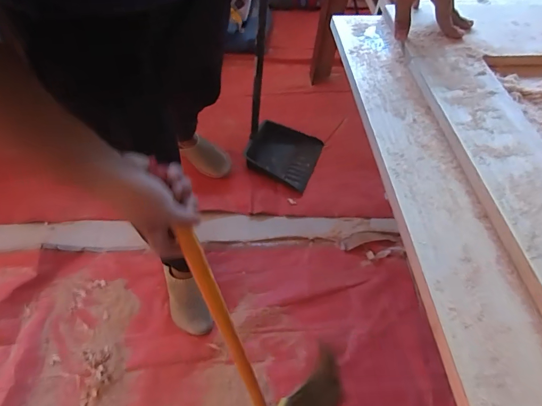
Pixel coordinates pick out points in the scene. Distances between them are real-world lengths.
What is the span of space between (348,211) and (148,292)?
0.764 m

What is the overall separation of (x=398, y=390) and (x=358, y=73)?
88.0 centimetres

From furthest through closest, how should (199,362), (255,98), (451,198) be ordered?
(255,98) > (199,362) > (451,198)

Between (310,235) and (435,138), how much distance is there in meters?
0.855

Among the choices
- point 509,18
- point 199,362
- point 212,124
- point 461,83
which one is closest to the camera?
point 461,83

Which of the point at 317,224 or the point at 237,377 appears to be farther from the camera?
the point at 317,224

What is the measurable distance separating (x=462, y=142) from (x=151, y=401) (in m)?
0.940

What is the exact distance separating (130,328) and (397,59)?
977 mm

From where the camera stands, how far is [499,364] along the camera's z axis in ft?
1.052

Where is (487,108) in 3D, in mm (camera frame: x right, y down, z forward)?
(271, -121, 478)

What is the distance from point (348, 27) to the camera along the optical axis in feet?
1.984

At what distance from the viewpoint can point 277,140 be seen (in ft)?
5.080

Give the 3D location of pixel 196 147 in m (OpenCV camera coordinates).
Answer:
(-0.269, -0.201, 1.298)

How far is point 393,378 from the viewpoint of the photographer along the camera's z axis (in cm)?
105.6

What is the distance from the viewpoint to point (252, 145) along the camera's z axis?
1.437 m

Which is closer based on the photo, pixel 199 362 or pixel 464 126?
pixel 464 126

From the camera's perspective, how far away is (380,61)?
556mm

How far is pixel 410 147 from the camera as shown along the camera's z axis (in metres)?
0.455

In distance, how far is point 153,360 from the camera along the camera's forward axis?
1.023m

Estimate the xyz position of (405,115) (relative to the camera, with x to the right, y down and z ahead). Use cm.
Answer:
(17.4, -11.6, 49.0)

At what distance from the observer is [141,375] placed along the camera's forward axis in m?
0.993

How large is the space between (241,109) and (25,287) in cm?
98.0
